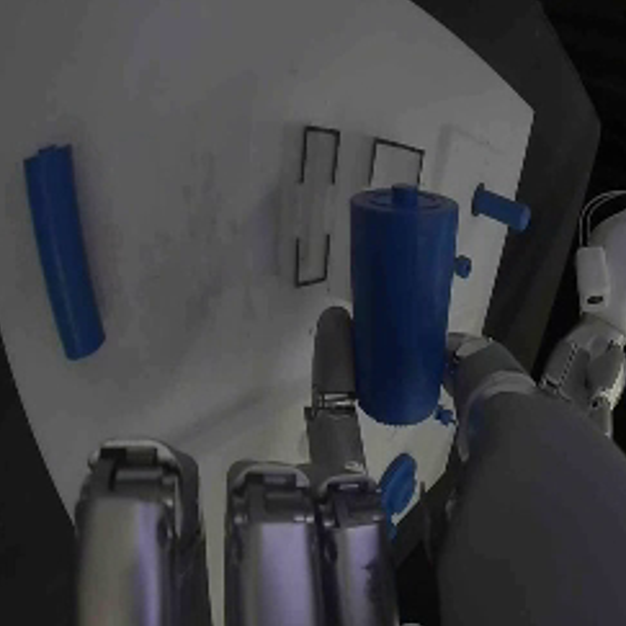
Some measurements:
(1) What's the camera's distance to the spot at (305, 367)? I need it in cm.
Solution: 19.7
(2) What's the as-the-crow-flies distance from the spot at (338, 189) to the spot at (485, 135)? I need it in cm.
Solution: 16.1
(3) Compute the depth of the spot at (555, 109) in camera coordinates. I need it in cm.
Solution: 32.2
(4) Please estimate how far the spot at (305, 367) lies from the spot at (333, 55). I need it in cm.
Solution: 12.9
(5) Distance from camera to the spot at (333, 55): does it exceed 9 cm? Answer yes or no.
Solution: Yes
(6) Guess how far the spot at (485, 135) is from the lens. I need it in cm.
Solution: 24.4
